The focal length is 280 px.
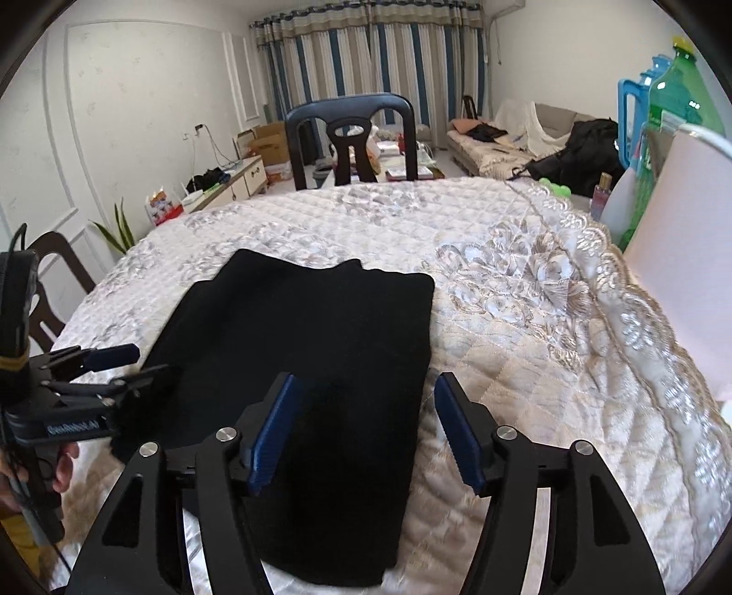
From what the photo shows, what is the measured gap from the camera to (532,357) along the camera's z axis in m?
0.155

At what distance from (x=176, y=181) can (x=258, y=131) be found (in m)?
1.346

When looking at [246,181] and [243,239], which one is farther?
[246,181]

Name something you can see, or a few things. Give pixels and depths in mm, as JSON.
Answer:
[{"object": "dark chair", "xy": [352, 137], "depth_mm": 689}]

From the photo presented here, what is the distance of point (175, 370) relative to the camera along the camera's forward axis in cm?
17.3

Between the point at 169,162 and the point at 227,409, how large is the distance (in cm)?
240.2

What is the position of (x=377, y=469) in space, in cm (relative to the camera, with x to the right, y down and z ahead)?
(0.7, 7.9, 12.2)

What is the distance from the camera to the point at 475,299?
0.205 meters

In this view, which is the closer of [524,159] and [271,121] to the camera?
[524,159]

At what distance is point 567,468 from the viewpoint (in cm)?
5.3

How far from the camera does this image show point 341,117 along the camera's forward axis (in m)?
0.594

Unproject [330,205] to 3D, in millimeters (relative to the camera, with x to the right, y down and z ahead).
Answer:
(-45, -142, 372)

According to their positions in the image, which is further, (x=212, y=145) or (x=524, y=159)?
(x=212, y=145)

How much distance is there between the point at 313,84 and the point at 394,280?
394.8cm

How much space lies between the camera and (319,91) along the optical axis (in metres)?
2.880

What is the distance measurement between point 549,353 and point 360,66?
156.38 inches

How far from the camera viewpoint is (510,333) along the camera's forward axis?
0.570 ft

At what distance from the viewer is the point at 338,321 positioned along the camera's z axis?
0.198 meters
